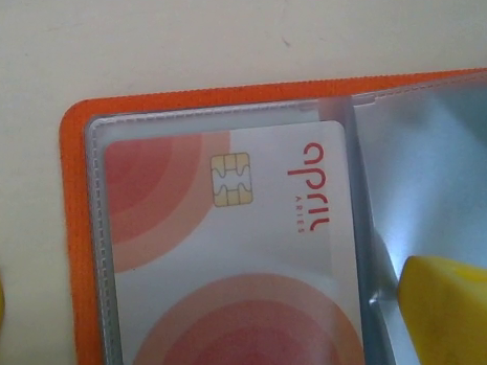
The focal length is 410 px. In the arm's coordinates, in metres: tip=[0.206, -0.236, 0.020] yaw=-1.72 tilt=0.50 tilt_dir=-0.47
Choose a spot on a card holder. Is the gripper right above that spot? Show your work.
Card holder: at (76, 221)
Spot straight below the gripper: (196, 279)
Error right in the picture ≈ -0.027 m
Error up in the picture ≈ 0.014 m
Picture right, in the arm's axes = (cos(yaw), sin(yaw)) = (cos(-1.72), sin(-1.72)) = (-0.149, -0.989)
Picture up, in the arm's axes = (-sin(yaw), cos(yaw)) = (0.989, -0.149)
Move = error right × picture right + error up × picture up = -0.027 × (-0.149, -0.989) + 0.014 × (0.989, -0.149) = (0.018, 0.025) m
New position = tip + move = (0.206, -0.236) + (0.018, 0.025) = (0.224, -0.211) m
Distance to move = √(0.018² + 0.025²) = 0.031 m
Lined up (within 0.02 m)? 0.031 ≥ 0.02, so no
